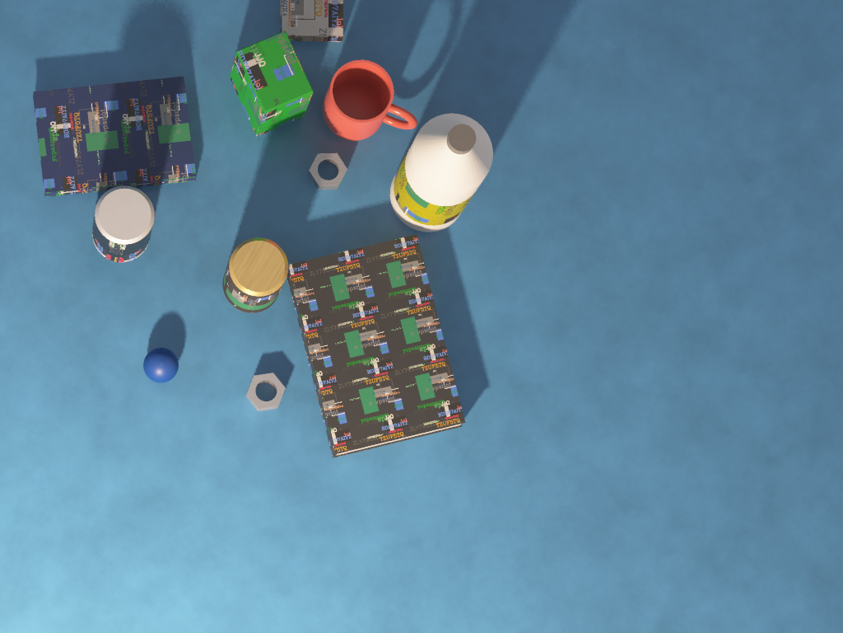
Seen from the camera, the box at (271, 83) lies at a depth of 3.98m.
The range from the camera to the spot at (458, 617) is 4.04m.
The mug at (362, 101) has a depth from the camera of 4.12m.
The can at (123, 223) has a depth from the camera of 3.95m.
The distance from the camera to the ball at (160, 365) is 4.01m.
